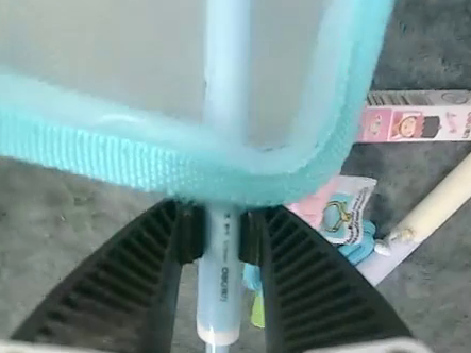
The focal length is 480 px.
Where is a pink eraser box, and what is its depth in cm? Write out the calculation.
Position in the image: (429, 116)
Edge pixels: (428, 90), (428, 140)
Size in the image = 140 − 90 = 50 px
Actual size ≈ 2.0 cm
Distance from the camera = focal length × actual size / size in the image = 480 × 2.0 / 50 = 19.2 cm
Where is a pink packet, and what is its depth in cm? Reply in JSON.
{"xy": [333, 212], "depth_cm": 22.0}
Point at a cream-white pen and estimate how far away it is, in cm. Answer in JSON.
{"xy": [460, 184], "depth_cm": 19.1}
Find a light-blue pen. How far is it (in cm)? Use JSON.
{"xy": [214, 319], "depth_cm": 13.8}
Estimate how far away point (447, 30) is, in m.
0.190
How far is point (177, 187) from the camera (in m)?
0.122
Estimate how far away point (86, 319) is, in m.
0.083
